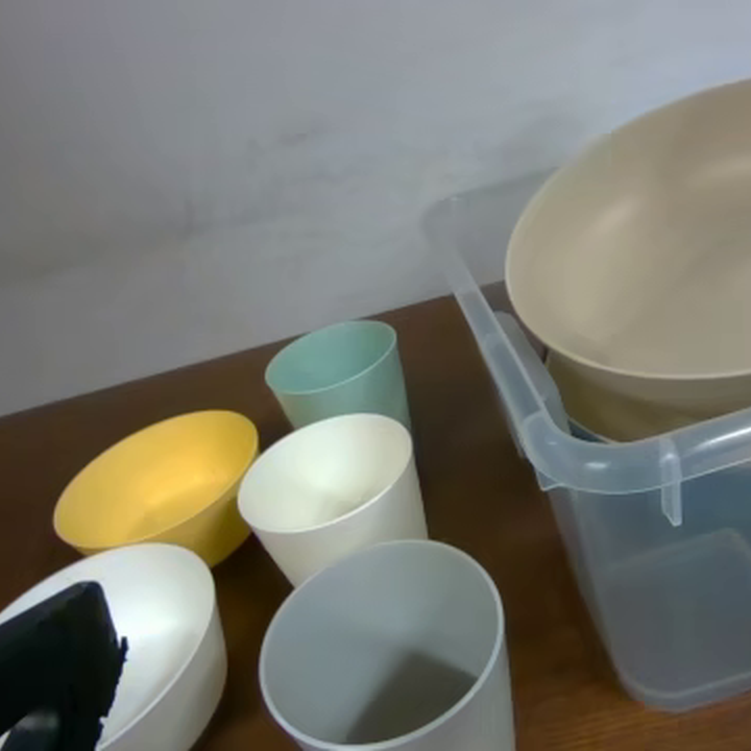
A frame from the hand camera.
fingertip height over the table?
17.3 centimeters

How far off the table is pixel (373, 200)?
9.9 centimeters

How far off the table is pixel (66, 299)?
8.8 centimeters

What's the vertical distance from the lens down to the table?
24.9 centimeters

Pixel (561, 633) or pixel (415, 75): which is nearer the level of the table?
pixel (561, 633)

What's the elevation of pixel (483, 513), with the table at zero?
0.0 centimeters

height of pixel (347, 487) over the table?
5.4 centimeters

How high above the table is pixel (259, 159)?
15.7 centimeters

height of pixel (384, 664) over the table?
4.0 centimeters

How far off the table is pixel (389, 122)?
15.7 centimeters

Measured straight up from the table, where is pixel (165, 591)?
3.1 centimeters

